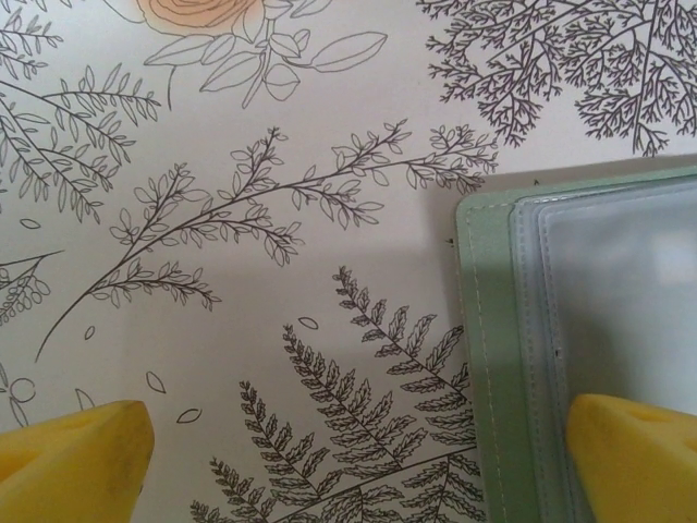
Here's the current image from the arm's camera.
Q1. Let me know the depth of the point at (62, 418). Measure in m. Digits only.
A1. 0.081

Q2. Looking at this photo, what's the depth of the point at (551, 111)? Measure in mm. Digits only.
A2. 105

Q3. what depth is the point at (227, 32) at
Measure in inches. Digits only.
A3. 4.4

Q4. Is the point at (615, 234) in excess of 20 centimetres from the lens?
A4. no

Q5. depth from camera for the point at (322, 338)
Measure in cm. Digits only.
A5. 10.6

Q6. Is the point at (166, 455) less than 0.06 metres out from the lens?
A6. no

